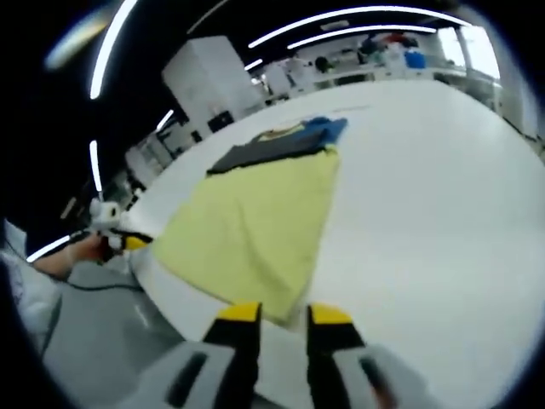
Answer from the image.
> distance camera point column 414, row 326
2.9 inches
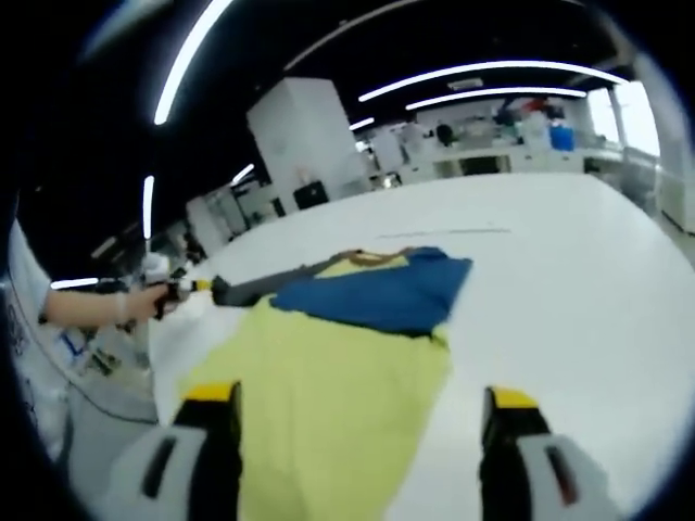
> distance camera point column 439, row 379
6.7 inches
